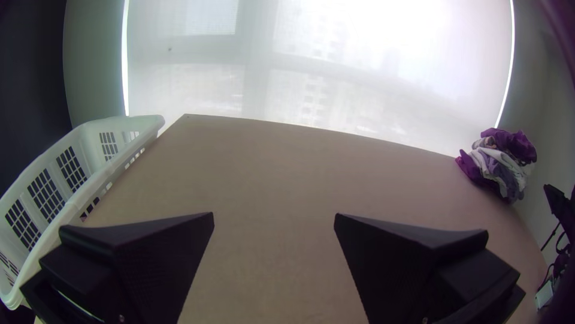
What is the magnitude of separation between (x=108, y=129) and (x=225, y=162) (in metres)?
0.443

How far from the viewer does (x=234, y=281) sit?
0.621ft

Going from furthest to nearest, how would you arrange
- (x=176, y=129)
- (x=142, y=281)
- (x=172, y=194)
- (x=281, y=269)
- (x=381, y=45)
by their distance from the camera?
(x=381, y=45), (x=176, y=129), (x=172, y=194), (x=281, y=269), (x=142, y=281)

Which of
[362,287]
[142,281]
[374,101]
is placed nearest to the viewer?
[142,281]

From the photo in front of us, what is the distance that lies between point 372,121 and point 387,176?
374 mm

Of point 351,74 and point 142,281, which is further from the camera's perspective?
point 351,74

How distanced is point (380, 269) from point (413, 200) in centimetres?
35.8

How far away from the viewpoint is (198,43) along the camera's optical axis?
0.574 metres

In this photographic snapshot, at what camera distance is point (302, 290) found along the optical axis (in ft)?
0.618

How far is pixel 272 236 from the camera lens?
24.7 cm

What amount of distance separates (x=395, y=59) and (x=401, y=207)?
551 millimetres

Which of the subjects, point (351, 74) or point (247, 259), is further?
point (351, 74)

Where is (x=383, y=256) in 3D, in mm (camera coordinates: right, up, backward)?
(41, -34, -64)

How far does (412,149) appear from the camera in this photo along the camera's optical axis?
0.570m

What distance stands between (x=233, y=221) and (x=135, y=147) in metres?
0.257

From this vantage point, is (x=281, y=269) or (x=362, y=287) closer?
(x=362, y=287)

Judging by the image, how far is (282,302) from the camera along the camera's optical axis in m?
0.176

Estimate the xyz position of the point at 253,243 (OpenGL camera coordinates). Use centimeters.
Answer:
(-2.3, -9.3, -23.5)

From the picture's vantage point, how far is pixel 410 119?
669 mm

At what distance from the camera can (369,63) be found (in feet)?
1.915

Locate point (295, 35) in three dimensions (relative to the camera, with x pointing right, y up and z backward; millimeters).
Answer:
(71, 411, -558)

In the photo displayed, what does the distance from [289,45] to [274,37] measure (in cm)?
5.5

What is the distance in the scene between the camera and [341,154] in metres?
0.456
